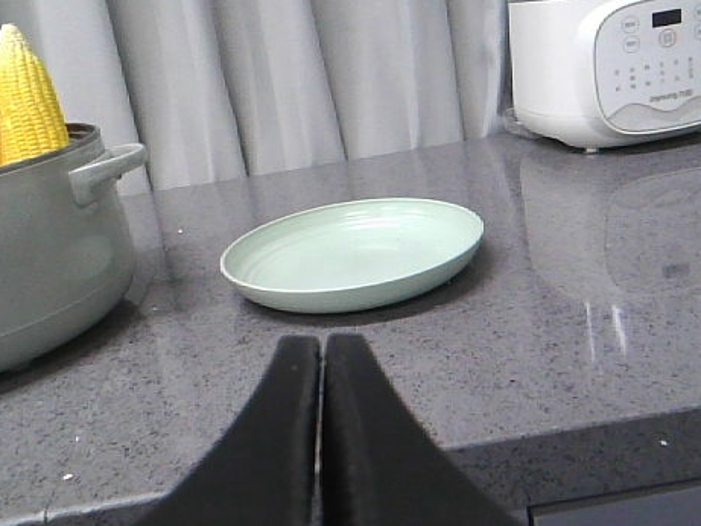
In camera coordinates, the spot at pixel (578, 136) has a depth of 800 mm.
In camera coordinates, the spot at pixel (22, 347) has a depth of 475 mm.
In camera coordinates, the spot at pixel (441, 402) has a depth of 398 mm.
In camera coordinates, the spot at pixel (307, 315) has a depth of 518 mm.
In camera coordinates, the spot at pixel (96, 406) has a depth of 444 mm.
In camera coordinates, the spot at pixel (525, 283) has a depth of 520 mm.
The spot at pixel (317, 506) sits 240 mm from the camera.
